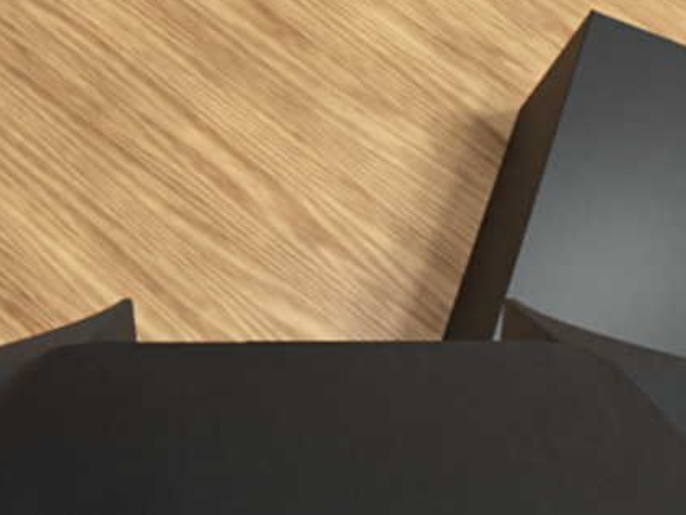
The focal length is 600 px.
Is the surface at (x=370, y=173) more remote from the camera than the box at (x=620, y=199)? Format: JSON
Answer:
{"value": true}
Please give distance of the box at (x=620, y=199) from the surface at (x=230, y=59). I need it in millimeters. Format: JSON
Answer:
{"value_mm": 198}
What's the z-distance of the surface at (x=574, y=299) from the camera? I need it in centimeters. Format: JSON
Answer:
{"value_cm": 20.4}
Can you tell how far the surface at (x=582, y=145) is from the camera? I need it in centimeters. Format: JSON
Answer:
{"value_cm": 22.3}
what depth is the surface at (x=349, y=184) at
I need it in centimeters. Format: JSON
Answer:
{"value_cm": 29.2}
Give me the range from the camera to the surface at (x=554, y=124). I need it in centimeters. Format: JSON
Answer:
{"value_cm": 22.7}
